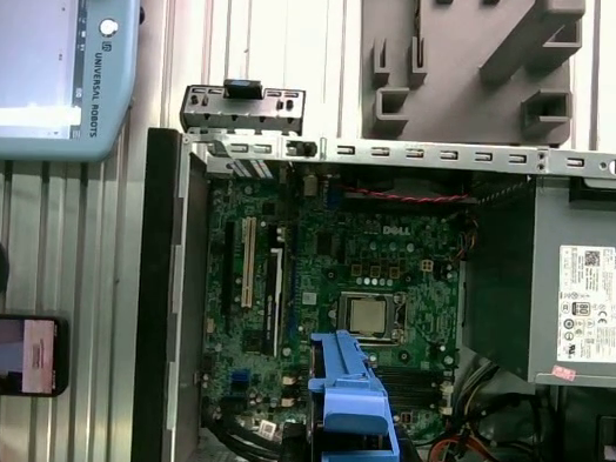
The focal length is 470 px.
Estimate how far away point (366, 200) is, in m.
0.347
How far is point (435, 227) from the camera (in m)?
0.451
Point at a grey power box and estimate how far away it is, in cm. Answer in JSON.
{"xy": [577, 290], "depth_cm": 30.9}
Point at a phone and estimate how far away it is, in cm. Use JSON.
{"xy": [1, 353], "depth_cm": 45.7}
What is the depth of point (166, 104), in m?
0.471
